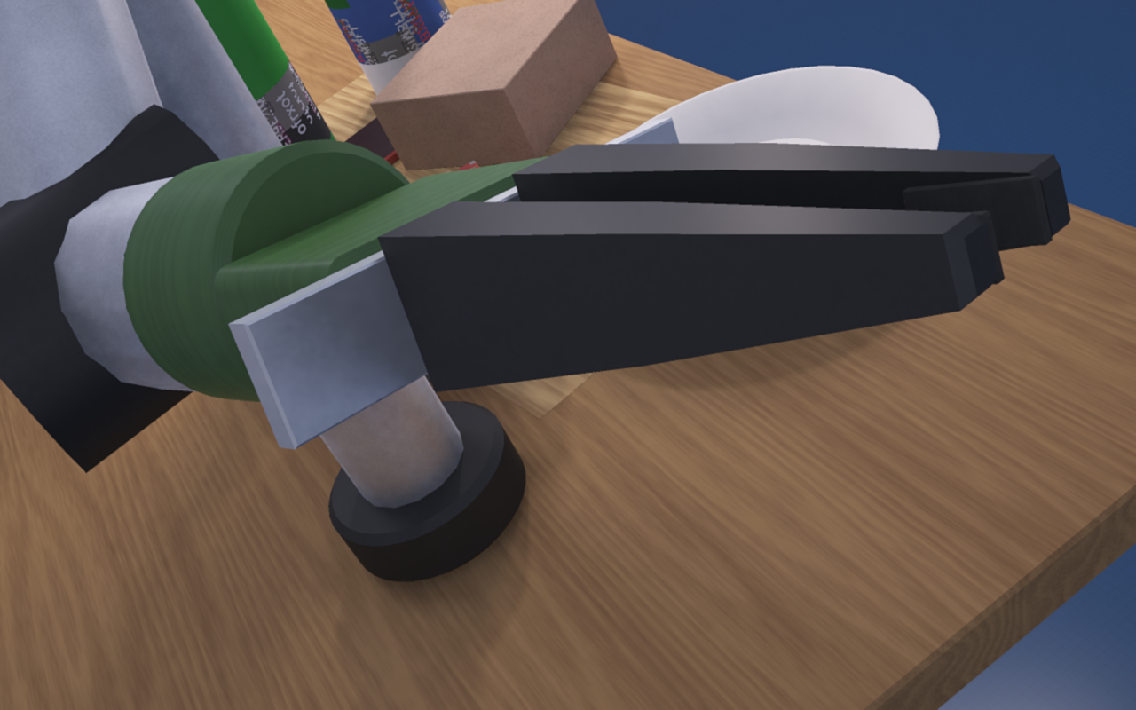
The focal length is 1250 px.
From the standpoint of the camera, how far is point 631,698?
50.5cm

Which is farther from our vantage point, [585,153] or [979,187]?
[585,153]

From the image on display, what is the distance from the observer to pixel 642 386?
65.1 centimetres

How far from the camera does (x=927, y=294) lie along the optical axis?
0.15 metres

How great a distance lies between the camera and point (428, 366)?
0.22 meters

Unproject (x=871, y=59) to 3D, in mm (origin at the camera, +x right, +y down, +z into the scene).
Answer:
(599, -581, 2472)

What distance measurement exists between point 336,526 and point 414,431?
2.75 inches

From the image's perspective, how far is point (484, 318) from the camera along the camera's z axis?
203 millimetres

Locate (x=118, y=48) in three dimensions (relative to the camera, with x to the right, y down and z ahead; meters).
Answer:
(-0.132, -0.090, 0.368)

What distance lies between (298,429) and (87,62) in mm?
205

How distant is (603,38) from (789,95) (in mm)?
208

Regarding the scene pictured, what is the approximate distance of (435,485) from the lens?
595 mm

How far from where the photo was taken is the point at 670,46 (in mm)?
2868

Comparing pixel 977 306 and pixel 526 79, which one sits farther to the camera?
pixel 526 79

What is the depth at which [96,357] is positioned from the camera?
1.062 feet

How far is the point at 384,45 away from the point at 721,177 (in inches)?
34.25

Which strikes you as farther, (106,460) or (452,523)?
(106,460)
